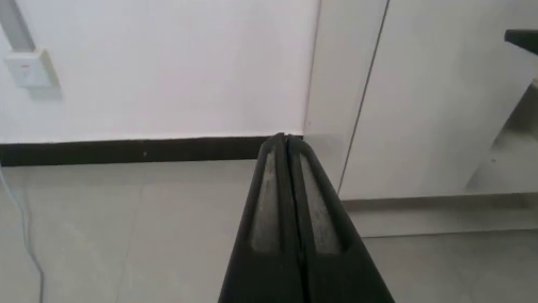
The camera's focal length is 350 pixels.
**Find which of the cabinet and the small box lies farther from the camera.
A: the cabinet
B: the small box**
B

**How far do you reckon the closed door is from the bare bottom shelf?
A: 13.3 cm
B: 29.2 cm
C: 140.3 cm
D: 64.1 cm**
B

**Ranking the black skirting and the closed door by distance from the camera, which comes out farther?
A: the black skirting
B: the closed door**
A

**check: width of the small box < 3 cm?
A: Yes
B: No**
B

